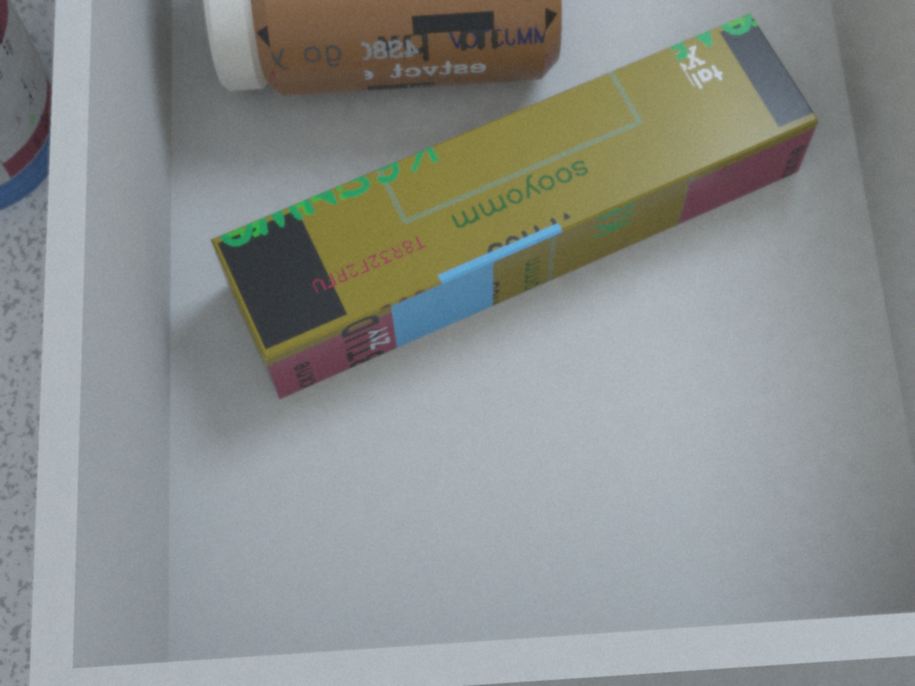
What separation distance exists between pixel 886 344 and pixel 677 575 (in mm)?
107

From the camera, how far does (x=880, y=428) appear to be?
502 millimetres

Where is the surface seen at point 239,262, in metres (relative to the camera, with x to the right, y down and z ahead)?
(-0.069, -0.025, 0.486)

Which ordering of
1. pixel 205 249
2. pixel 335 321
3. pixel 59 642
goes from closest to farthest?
1. pixel 59 642
2. pixel 335 321
3. pixel 205 249

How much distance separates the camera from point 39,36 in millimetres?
565

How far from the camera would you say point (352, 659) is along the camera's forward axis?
0.360 metres

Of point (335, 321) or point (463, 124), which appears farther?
point (463, 124)

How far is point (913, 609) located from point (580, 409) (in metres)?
0.121

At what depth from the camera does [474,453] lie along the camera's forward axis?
501mm

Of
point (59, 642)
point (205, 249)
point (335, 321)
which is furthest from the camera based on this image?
point (205, 249)

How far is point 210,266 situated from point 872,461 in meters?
0.229

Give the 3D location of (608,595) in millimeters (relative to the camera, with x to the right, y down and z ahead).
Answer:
(47, 79, 483)

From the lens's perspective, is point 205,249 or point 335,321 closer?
point 335,321

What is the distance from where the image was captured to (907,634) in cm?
36.0

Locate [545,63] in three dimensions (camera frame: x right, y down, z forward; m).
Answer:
(0.029, -0.093, 0.512)

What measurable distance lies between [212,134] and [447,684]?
0.257 metres

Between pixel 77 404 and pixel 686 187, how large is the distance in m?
0.217

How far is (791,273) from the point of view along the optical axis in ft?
1.714

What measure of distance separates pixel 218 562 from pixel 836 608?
0.637 feet

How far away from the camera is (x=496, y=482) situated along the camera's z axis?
497 millimetres

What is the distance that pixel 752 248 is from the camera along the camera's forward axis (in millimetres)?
526

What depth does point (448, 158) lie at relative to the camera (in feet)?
1.636
